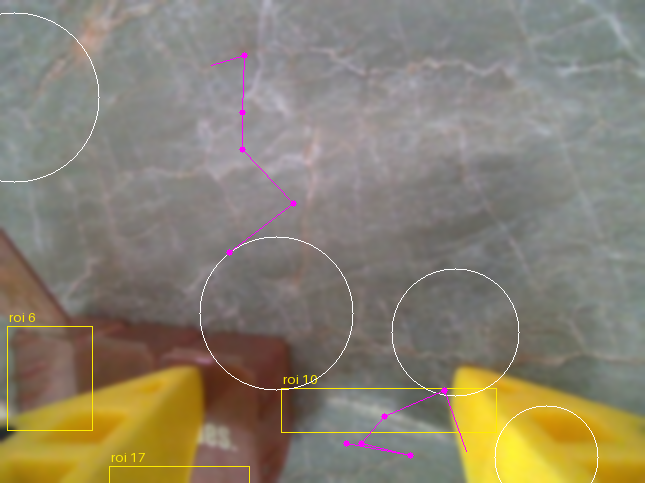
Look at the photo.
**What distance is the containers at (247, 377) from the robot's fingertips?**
About 1.9 centimeters

